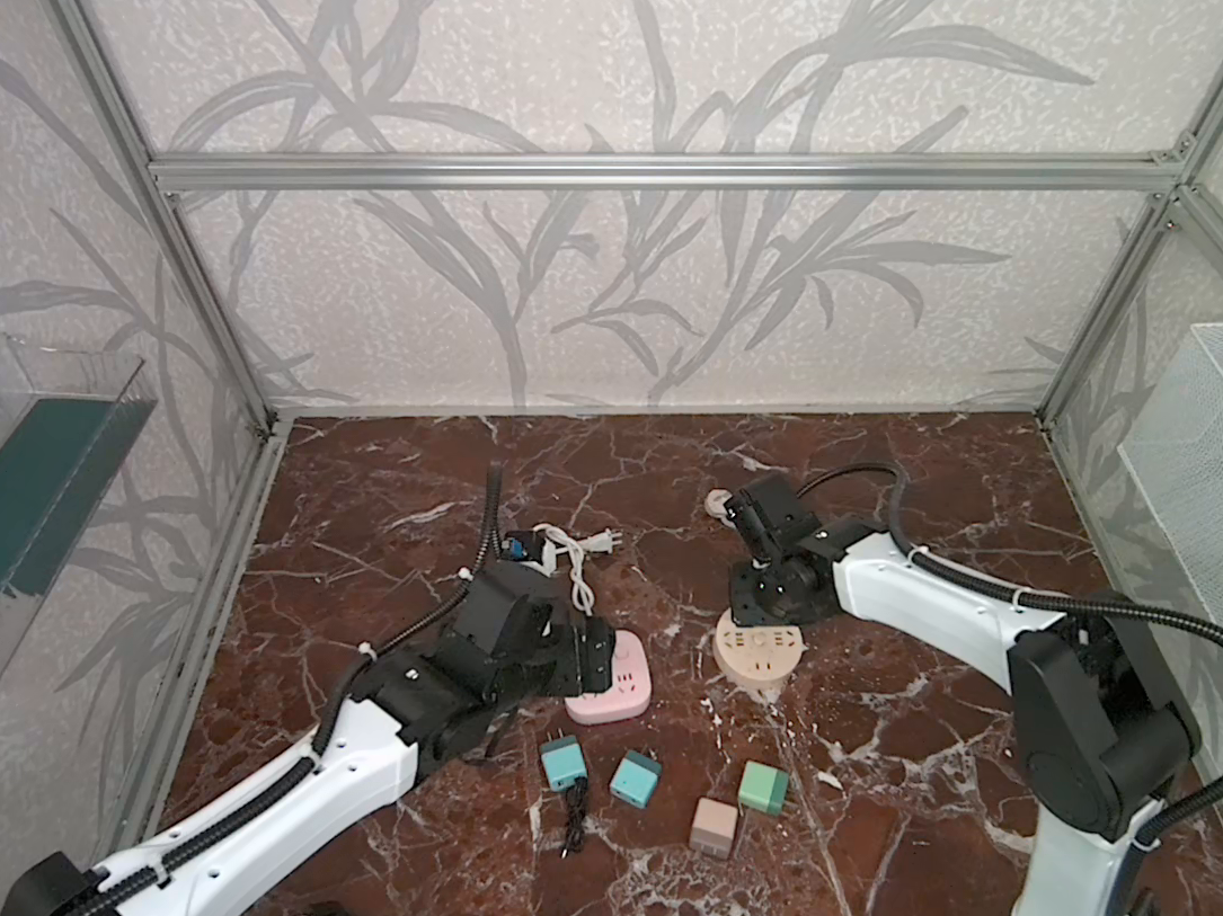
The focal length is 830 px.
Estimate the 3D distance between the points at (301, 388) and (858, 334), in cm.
82.6
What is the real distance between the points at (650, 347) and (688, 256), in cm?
15.6
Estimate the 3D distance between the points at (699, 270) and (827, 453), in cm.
32.4
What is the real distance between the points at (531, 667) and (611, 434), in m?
0.58
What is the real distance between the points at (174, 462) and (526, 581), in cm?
67.0
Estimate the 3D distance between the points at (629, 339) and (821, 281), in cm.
27.5
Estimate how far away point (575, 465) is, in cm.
118.7
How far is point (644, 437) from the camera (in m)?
1.22
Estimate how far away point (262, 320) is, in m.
1.15
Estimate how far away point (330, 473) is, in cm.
117.4
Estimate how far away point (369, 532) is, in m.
1.10
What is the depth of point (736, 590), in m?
0.87
